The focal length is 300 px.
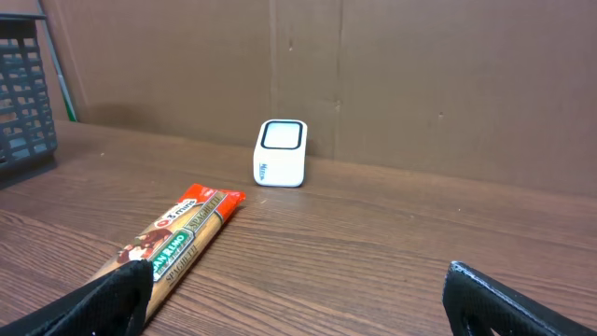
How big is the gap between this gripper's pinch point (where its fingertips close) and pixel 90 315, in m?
0.054

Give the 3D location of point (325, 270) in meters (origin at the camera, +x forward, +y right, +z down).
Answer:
(0.356, 0.034, 0.122)

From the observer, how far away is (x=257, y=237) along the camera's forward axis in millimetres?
410

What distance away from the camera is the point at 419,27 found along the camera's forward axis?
1.667ft

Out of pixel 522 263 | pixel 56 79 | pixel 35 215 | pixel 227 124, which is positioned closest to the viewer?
pixel 522 263

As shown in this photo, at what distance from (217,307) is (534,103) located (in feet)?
1.840

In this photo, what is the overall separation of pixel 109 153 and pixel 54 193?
0.609 feet

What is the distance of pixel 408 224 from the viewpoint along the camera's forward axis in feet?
1.439

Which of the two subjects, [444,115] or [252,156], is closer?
[444,115]

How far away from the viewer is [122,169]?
1.985ft

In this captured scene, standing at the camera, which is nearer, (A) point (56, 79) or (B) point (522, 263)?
(B) point (522, 263)

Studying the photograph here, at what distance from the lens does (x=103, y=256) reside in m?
0.374

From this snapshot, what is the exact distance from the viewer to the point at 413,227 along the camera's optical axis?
17.08 inches

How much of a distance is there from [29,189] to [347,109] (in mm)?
600

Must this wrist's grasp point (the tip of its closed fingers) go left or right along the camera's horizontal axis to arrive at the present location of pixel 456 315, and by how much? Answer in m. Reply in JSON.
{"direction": "right", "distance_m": 0.047}

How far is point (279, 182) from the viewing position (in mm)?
534

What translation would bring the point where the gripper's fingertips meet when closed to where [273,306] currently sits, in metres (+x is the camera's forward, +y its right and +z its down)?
(0.214, -0.022, 0.108)

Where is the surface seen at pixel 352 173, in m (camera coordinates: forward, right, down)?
(0.596, 0.111, 0.013)

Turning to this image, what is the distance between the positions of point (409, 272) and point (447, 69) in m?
0.357

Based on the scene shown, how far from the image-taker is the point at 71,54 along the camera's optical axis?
84.9 cm

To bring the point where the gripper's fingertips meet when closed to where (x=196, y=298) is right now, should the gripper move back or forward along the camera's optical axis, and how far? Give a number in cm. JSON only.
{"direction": "forward", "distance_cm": 22.4}

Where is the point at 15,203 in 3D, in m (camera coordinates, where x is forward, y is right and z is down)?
(0.489, -0.457, 0.059)

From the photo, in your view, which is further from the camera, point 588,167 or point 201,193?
point 588,167

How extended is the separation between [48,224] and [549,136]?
0.798 m

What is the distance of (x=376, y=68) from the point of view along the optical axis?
559 mm

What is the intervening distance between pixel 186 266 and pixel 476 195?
0.472 meters

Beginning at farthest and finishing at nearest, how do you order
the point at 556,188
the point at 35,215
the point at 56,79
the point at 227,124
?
the point at 56,79 → the point at 227,124 → the point at 556,188 → the point at 35,215
